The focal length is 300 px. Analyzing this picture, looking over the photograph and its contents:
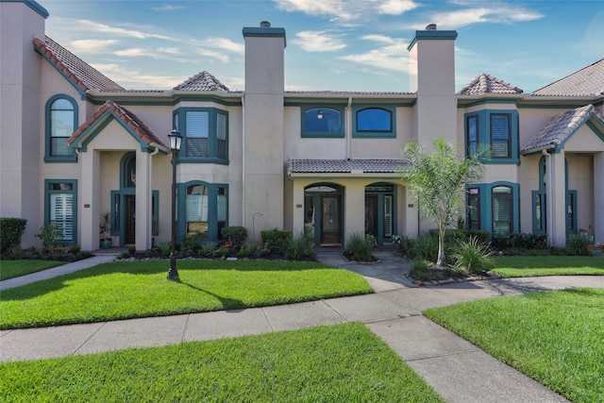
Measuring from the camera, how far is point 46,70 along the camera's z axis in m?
13.4

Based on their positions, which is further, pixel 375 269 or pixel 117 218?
pixel 117 218

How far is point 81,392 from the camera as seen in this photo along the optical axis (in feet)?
11.1

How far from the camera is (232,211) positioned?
13969 millimetres

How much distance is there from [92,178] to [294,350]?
12.3m

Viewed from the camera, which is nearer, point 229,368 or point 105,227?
point 229,368

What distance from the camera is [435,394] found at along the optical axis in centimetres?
342

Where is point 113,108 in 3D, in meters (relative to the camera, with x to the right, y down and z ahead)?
(-7.65, -3.80, 12.27)

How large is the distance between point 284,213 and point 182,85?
7.55m

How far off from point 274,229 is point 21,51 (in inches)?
504

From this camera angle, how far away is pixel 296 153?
1430cm

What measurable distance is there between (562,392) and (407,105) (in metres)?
13.1

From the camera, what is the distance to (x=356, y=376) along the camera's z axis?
3.72 meters

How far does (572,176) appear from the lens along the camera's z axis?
1466cm

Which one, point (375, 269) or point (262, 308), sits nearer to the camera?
point (262, 308)

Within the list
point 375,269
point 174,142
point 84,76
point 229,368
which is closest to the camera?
point 229,368

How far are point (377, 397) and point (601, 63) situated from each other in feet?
70.8

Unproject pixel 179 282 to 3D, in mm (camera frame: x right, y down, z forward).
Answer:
(-3161, 2099, 7805)

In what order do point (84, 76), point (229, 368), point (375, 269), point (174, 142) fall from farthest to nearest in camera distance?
1. point (84, 76)
2. point (375, 269)
3. point (174, 142)
4. point (229, 368)

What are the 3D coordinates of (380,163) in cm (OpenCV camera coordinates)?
(363, -174, 1391)

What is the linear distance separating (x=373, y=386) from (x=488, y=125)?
14.0 m

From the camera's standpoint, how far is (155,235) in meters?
13.6

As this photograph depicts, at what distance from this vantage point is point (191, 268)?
31.2 ft
